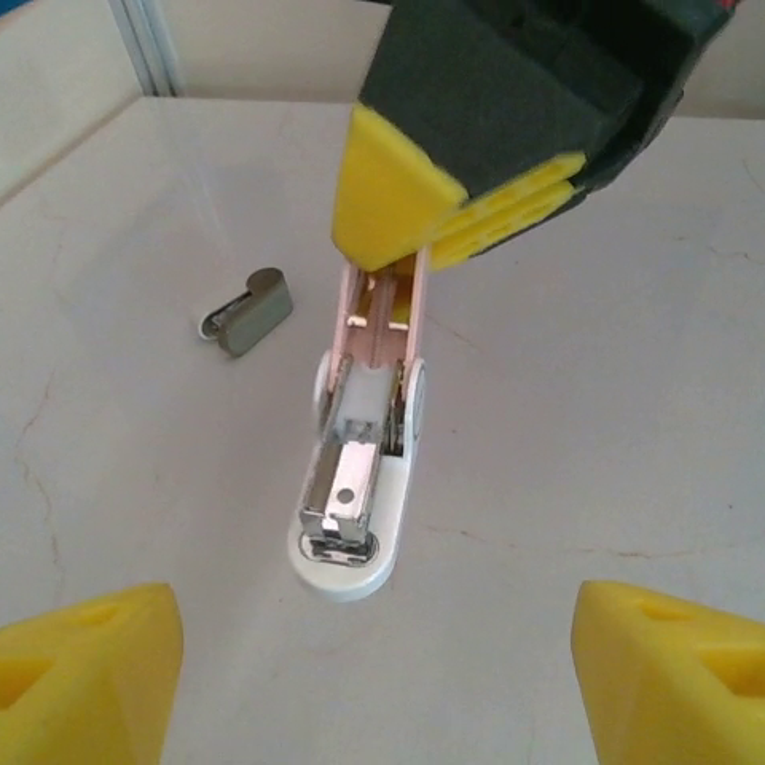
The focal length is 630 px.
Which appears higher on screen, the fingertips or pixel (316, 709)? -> The fingertips
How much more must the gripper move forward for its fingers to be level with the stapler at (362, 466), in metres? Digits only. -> 0.056
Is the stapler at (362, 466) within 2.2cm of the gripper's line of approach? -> Yes
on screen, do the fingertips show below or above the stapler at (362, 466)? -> Below
